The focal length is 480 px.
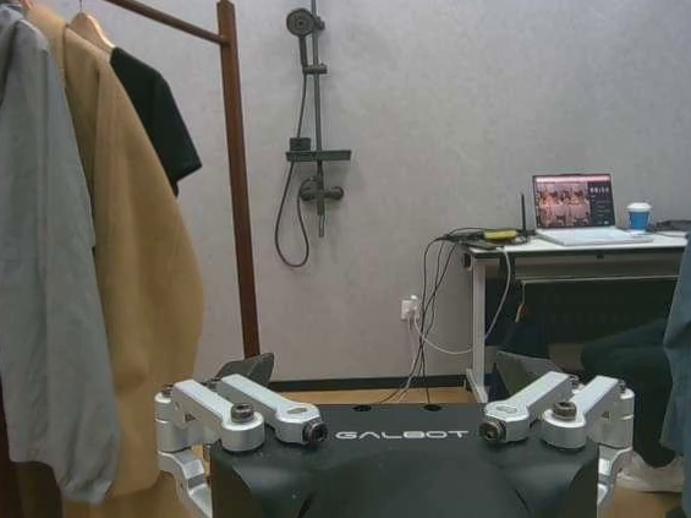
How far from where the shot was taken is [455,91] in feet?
6.776

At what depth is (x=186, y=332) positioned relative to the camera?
77.6 centimetres

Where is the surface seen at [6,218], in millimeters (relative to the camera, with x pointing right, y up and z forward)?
(-469, 56, 676)

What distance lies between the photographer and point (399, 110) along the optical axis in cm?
208.7

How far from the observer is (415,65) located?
80.84 inches

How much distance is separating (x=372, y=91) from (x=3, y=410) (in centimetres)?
175.2

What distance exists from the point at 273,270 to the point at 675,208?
1.855 meters

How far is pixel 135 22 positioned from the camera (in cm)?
205.2

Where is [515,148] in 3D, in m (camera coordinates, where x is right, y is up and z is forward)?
(0.755, 0.489, 2.098)

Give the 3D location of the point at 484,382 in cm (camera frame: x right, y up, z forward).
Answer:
(58.2, -51.6, 199.4)

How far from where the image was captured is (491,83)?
6.744ft

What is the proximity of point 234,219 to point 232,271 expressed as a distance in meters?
0.853

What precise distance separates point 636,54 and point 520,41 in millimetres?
512

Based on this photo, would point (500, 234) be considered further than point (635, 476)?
Yes

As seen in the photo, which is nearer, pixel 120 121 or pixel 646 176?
pixel 120 121

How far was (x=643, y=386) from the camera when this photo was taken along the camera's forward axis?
1.296 metres

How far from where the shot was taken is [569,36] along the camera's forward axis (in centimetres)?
201.0

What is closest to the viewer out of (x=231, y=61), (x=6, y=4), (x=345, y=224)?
(x=6, y=4)

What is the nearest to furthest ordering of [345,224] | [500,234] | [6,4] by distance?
[6,4] < [500,234] < [345,224]

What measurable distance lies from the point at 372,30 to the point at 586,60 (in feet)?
3.077

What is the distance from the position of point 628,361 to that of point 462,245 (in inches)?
27.24

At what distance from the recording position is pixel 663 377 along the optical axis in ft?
4.121
